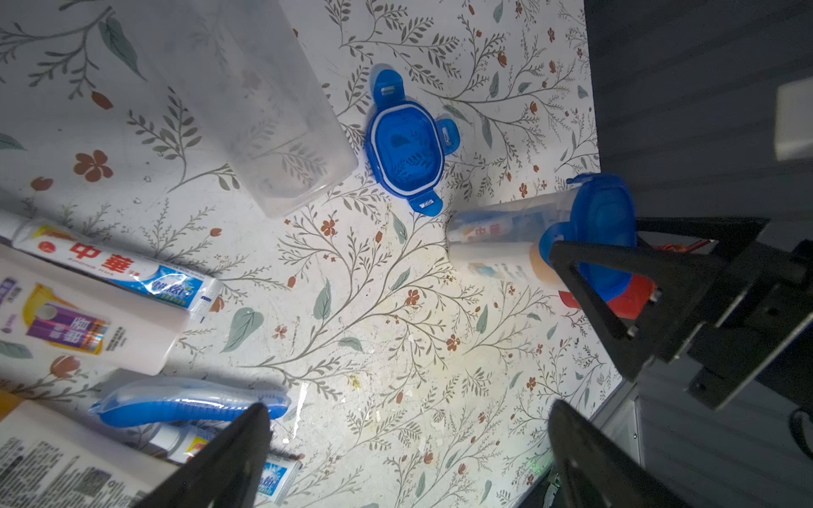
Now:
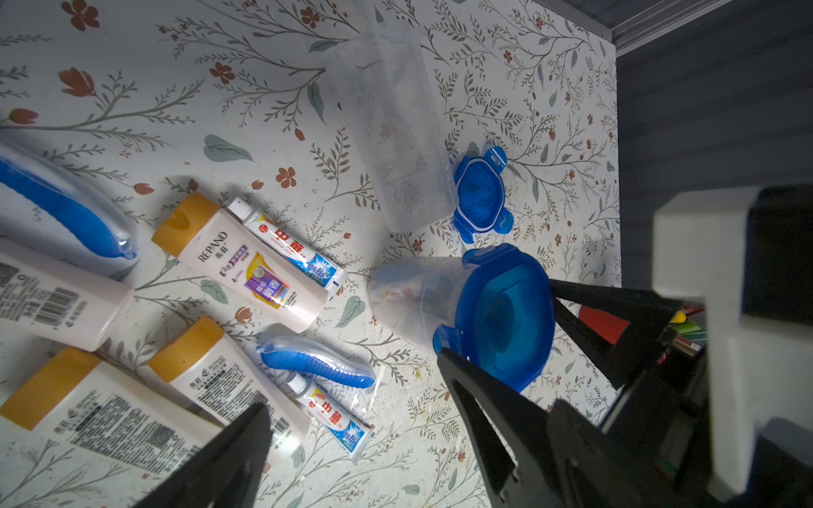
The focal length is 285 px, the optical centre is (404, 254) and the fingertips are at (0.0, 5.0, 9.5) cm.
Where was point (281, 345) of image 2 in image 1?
[128, 397]
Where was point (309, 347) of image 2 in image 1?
[178, 389]
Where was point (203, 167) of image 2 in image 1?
out of view
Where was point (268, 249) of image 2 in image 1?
[66, 274]
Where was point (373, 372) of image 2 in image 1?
[287, 395]
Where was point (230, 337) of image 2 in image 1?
[37, 404]
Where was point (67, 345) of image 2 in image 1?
out of view
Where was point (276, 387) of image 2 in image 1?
[134, 451]
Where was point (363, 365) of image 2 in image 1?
[272, 390]
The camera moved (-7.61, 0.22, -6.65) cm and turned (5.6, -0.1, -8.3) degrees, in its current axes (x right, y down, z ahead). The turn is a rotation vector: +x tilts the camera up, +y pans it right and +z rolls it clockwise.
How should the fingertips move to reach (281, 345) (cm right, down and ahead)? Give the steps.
Same point in image 1: (128, 397)
Lens distortion: small
Without the rotation = (128, 397) rotated by (-5.6, 0.1, 8.3) degrees = (95, 389)
Parallax in x = 95 − 281 = -186 px
Pixels from centre = 95 − 404 = -309 px
Depth = (focal length × move right − pixels from centre × move ahead) ÷ parallax = (285 × (-7.61) − (-309) × (-6.65)) ÷ (-186) = (-2168.85 − 2054.85) ÷ (-186) = -4223.7 ÷ (-186) = 22.7 cm
Right of the camera ≈ -9.8 cm
Down from the camera ≈ 6.8 cm
From the fingertips = (right, down, depth) − fingertips = (-9.8, 6.8, 22.7) − (0.0, 5.0, 9.5) = (-9.8, 1.8, 13.2) cm
Would the fingertips close on that exact spot? no
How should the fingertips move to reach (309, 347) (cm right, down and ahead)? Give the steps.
Same point in image 1: (178, 389)
Lens distortion: small
Without the rotation = (178, 389) rotated by (-5.6, 0.1, 8.3) degrees = (148, 388)
Parallax in x = 148 − 309 = -161 px
Pixels from centre = 148 − 404 = -256 px
Depth = (focal length × move right − pixels from centre × move ahead) ÷ parallax = (285 × (-7.61) − (-256) × (-6.65)) ÷ (-161) = (-2168.85 − 1702.4) ÷ (-161) = -3871.25 ÷ (-161) = 24.0 cm
Right of the camera ≈ -8.0 cm
Down from the camera ≈ 7.4 cm
From the fingertips = (right, down, depth) − fingertips = (-8.0, 7.4, 24.0) − (0.0, 5.0, 9.5) = (-8.0, 2.4, 14.5) cm
Would the fingertips close on that exact spot? no
